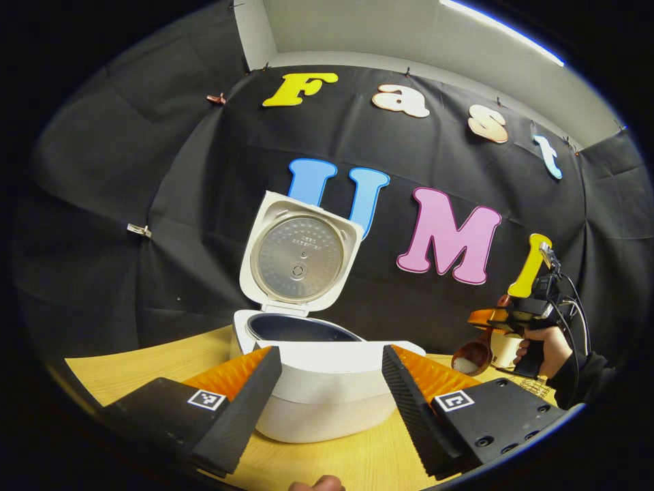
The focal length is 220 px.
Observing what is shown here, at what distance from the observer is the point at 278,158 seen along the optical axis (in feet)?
2.276

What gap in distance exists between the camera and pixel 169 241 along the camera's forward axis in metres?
0.622

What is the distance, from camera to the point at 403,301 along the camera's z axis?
67.0 centimetres

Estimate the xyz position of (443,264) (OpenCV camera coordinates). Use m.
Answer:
(0.375, 0.066, 0.628)

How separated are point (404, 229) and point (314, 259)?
1.132 feet

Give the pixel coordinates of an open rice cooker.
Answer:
[320,382]

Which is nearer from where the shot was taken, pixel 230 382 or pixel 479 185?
pixel 230 382

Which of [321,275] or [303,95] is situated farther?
[303,95]

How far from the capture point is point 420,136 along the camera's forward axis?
651 mm

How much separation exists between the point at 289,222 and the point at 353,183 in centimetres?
34.6

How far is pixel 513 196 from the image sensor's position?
1.921 ft

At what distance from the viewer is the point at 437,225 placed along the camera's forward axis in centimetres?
62.5

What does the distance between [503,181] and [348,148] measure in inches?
23.87

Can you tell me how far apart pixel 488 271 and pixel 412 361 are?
0.714m

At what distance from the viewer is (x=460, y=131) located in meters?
0.633

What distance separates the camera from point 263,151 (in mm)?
703

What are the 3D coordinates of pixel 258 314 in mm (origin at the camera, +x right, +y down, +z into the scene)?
(-118, 133, 342)

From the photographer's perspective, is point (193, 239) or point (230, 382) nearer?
point (230, 382)
